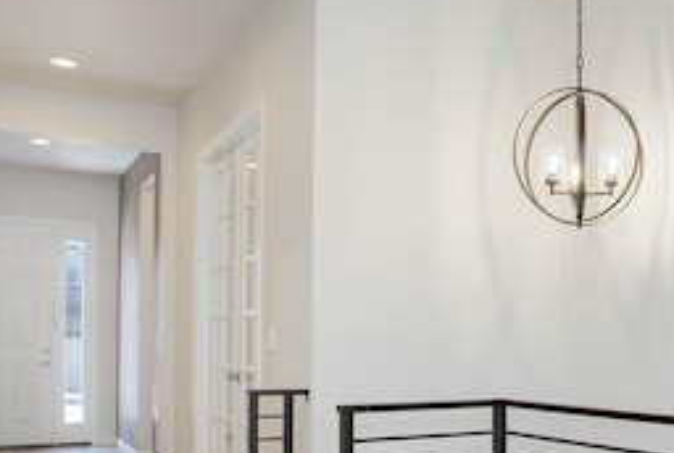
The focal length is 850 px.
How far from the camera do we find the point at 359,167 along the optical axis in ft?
12.6

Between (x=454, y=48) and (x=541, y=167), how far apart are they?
2.37 ft

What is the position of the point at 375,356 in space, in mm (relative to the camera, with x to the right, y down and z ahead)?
(173, 573, 3767)

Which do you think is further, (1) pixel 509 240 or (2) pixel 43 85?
(2) pixel 43 85

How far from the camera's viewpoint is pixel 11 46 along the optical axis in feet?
18.4

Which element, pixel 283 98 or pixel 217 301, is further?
pixel 217 301

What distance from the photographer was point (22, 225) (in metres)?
8.71

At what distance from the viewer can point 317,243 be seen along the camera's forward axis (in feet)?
12.3

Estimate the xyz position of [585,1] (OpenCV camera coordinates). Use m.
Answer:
(1.23, -1.11, 4.19)

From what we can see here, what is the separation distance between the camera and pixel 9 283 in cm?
863

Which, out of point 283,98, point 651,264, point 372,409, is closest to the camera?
point 372,409

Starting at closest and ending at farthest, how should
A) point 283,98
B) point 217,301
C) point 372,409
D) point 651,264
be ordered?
point 372,409 < point 651,264 < point 283,98 < point 217,301

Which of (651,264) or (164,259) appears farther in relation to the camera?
(164,259)

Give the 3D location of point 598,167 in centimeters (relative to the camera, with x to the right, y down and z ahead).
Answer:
(132, -31, 422)

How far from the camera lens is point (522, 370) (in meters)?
4.06

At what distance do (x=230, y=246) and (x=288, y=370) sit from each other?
161 centimetres

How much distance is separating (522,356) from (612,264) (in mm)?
639

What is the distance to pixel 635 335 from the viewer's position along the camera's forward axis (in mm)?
3650

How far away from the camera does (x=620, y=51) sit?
156 inches

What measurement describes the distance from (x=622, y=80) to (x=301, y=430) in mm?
2187

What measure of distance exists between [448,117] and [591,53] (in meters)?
0.80

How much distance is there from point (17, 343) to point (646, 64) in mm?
6694

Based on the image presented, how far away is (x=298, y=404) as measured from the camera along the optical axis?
3861mm
